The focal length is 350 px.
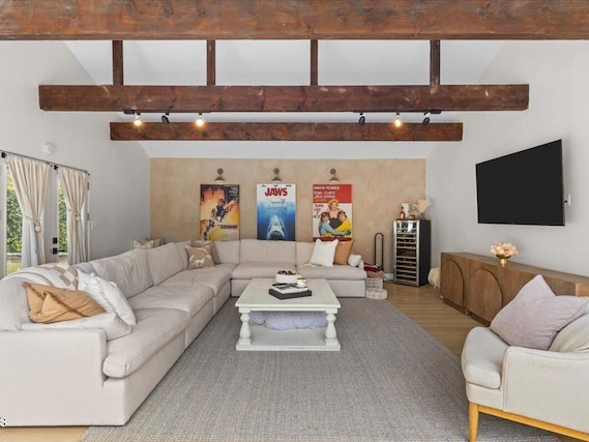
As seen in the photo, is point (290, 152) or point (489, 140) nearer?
point (489, 140)

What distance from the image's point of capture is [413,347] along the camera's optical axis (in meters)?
3.38

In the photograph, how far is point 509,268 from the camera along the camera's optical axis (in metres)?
3.74

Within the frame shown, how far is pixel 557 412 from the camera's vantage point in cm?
181

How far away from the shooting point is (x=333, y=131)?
18.3 ft

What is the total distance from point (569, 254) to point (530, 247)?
59 centimetres

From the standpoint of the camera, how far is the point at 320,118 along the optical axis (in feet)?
18.9

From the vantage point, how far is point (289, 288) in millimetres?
3740

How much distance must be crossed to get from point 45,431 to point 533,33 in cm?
397

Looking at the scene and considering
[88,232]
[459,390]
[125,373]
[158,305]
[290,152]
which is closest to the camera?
[125,373]

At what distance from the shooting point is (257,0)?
90.1 inches

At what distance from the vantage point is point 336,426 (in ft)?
6.96

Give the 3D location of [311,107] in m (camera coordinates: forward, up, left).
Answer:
(3.87, 1.27, -0.18)

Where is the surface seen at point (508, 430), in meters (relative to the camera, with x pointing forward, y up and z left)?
(2.12, -1.27, -1.30)

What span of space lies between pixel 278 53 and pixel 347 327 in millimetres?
3403

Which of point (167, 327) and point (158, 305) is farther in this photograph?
point (158, 305)

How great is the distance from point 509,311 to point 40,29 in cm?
374

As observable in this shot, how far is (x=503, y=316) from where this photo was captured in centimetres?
254

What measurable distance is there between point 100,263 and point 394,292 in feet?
14.4

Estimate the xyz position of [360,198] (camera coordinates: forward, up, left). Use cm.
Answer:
(699, 46, -133)

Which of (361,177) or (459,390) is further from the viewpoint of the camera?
(361,177)

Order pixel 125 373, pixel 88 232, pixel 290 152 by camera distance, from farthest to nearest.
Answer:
pixel 290 152 → pixel 88 232 → pixel 125 373

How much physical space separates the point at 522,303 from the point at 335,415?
1.52 meters
